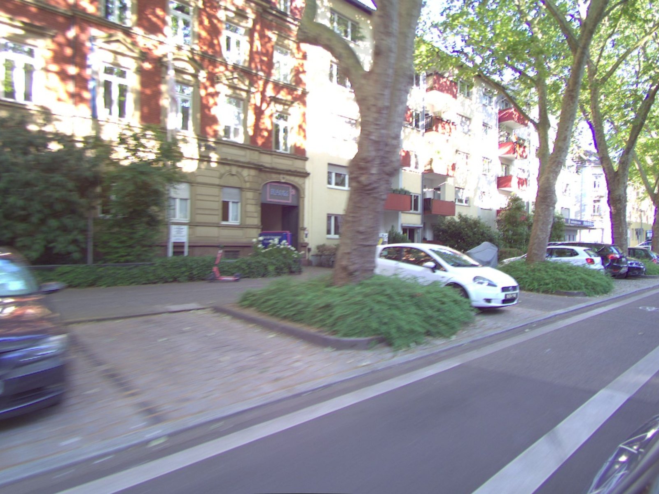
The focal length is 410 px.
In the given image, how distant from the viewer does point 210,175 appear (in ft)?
56.8

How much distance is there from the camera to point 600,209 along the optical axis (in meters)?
61.0

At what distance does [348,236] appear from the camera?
311 inches

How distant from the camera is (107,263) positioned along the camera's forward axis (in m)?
11.6

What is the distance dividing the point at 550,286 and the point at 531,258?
6.67 ft

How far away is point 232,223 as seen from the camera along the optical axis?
18.0 metres

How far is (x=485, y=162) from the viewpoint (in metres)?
35.9

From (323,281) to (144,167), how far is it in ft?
20.4

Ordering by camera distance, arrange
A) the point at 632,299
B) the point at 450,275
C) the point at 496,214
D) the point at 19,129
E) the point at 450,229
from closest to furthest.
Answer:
the point at 450,275 → the point at 19,129 → the point at 632,299 → the point at 450,229 → the point at 496,214

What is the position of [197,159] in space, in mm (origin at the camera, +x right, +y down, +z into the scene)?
(-5558, -3570, 16888)

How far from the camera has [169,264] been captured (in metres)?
12.7

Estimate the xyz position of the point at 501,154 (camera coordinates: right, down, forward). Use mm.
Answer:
(15073, -7815, 36908)

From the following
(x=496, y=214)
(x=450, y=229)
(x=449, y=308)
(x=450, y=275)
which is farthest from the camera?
(x=496, y=214)

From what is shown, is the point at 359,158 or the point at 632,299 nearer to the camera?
the point at 359,158

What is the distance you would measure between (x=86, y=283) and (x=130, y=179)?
314 centimetres

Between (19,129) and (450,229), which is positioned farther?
(450,229)

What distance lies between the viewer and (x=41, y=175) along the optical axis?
10086mm

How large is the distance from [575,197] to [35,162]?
54.6 meters

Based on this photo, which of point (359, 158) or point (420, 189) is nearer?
point (359, 158)

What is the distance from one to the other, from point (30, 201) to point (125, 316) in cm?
492

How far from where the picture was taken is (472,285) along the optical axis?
9051 mm

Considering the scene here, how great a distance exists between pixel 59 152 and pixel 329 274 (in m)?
7.81

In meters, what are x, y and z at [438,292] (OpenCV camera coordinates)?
(1.95, 0.80, 7.54)
